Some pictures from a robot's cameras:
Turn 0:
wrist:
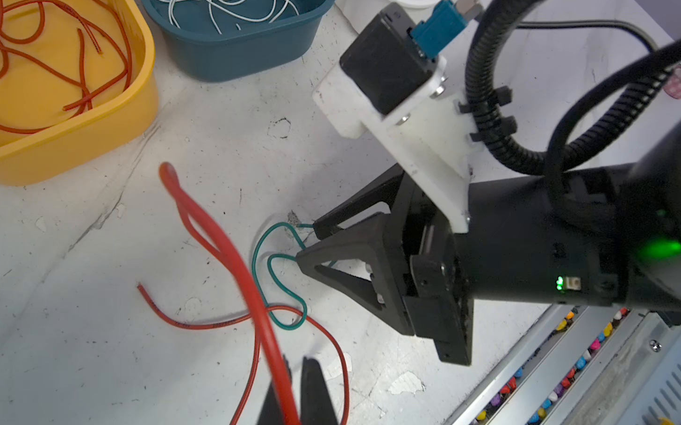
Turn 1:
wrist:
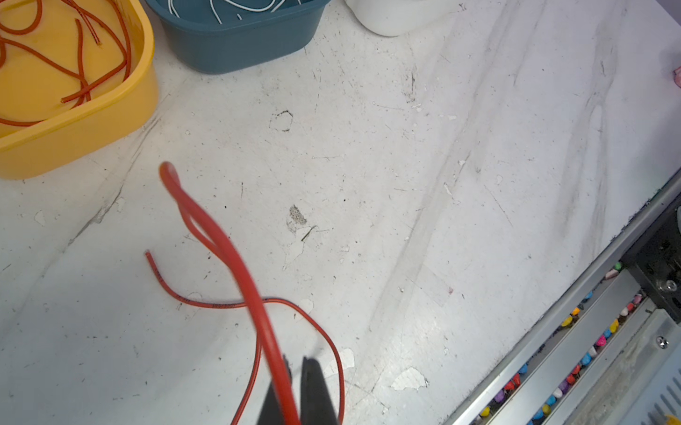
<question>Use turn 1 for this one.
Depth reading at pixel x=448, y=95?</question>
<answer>34 cm</answer>
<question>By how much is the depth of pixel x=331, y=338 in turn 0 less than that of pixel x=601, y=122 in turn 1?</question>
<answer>14 cm</answer>
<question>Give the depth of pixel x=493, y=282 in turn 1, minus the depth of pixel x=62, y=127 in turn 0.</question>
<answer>13 cm</answer>
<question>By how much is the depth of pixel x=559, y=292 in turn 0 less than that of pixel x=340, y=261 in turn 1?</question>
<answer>12 cm</answer>
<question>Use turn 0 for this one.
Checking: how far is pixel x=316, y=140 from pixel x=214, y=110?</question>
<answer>10 cm</answer>
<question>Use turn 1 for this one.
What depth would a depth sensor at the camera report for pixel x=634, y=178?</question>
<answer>38 cm</answer>
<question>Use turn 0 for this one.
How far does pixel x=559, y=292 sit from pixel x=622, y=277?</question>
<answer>2 cm</answer>
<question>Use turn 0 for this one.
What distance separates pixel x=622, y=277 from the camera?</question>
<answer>14 cm</answer>
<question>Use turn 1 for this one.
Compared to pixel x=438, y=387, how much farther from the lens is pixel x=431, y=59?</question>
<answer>9 cm</answer>
